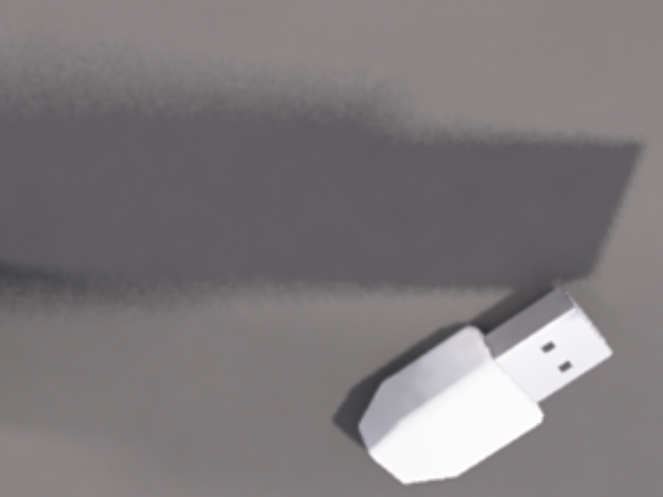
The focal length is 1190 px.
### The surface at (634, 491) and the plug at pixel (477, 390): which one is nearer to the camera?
the plug at pixel (477, 390)

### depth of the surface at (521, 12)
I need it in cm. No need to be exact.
~12 cm

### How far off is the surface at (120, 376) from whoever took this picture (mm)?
~141 mm

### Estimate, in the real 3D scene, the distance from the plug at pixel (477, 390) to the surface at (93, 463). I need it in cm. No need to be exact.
~5 cm

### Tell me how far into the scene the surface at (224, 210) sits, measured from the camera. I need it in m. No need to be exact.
~0.13 m

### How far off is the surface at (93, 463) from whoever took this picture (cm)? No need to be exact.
~15 cm

